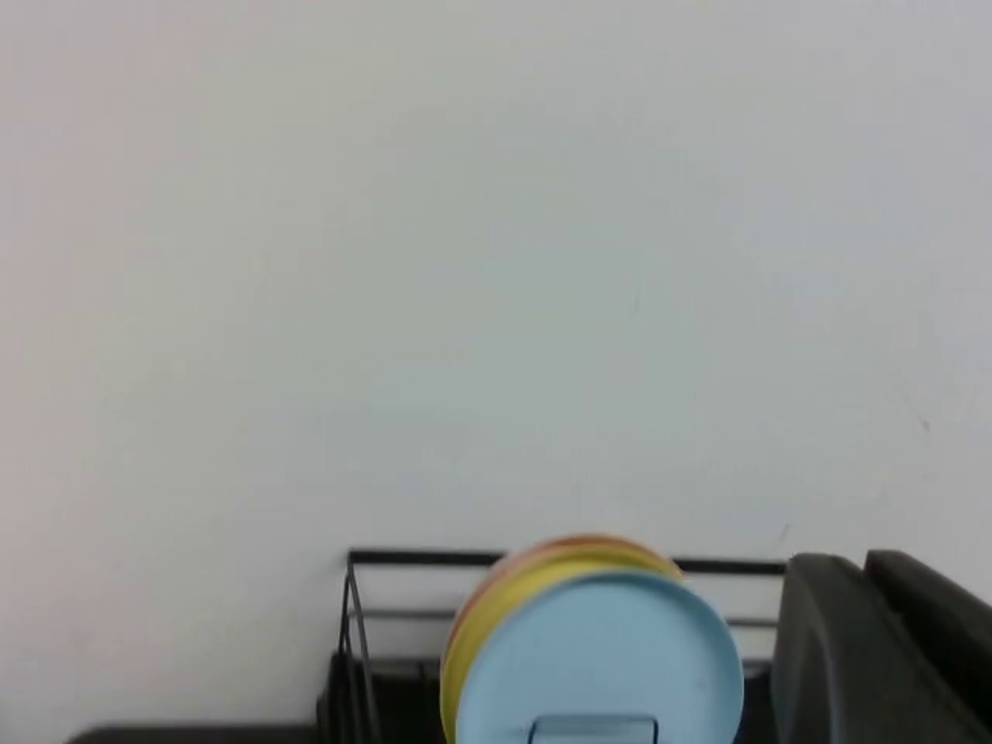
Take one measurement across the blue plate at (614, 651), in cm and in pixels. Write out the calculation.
Actual size ≈ 17.4 cm
Edge pixels: (476, 657), (738, 657)
Apparent size = 738 − 476 = 262 px
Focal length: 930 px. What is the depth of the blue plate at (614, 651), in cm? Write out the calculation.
Distance from the camera = focal length × actual size / apparent size = 930 × 17.4 / 262 = 61.8 cm
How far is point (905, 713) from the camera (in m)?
0.076
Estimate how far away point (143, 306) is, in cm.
62.8
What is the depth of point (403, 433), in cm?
69.3
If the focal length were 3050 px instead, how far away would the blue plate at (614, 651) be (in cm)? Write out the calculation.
Distance from the camera = focal length × actual size / apparent size = 3050 × 17.4 / 262 = 202.6 cm
